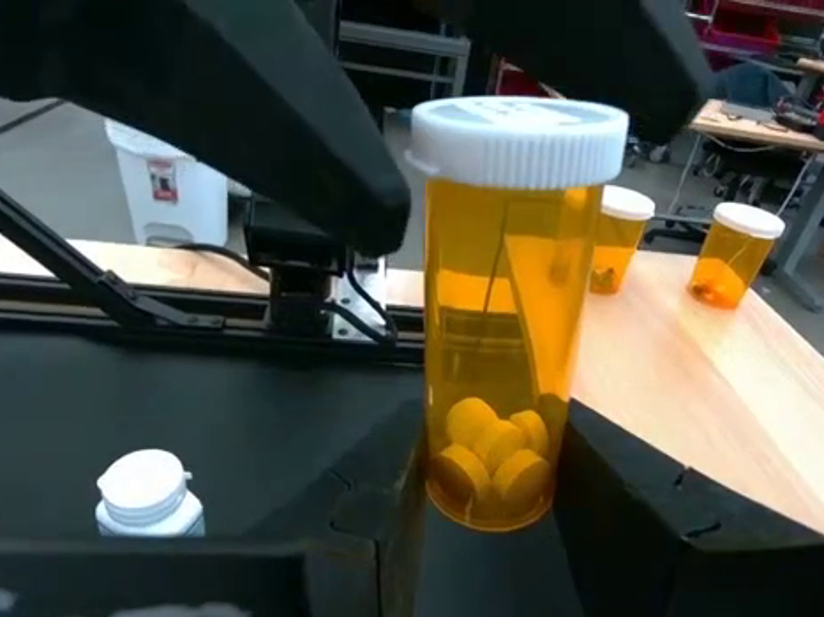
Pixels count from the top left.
Input: What side-to-side motion aligns the claw with the white bottle near (149,508), in centimetres? Return JSON. Count right as positive.
Output: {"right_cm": -15.3}
Input: Is the white cap near (489,141) higher or lower than the gripper's aim point in the wrist camera, and by what distance, in centimetres? Return JSON. Use signs: + is up.
Output: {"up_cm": 5.2}
Input: How far does the arm still need to advance before the fingertips are even with the white bottle near (149,508), in centimetres? Return JSON.
Output: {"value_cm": 14.1}
Input: Estimate the camera's range to the white cap near (489,141). Use centimetres. Return JSON.
Output: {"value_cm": 6.3}
Input: From the gripper's perspective, how far above or below its aim is the white bottle near (149,508), in centimetres? Return JSON. Positive means up.
Output: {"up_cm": -13.6}
